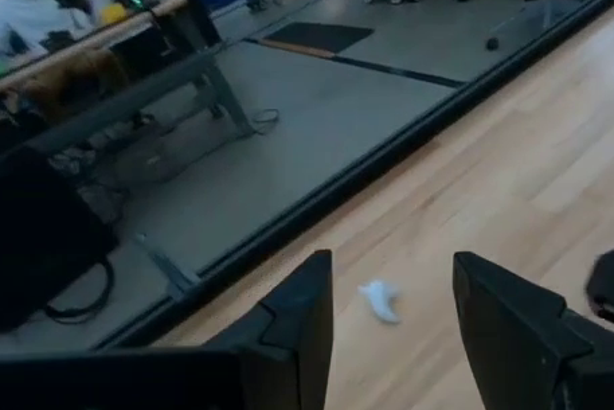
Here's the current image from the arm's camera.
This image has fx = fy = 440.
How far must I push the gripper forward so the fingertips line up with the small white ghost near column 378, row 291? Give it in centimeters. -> About 16.3 cm.
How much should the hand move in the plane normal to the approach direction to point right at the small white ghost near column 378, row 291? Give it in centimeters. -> Left by 0.6 cm / down by 10.6 cm.
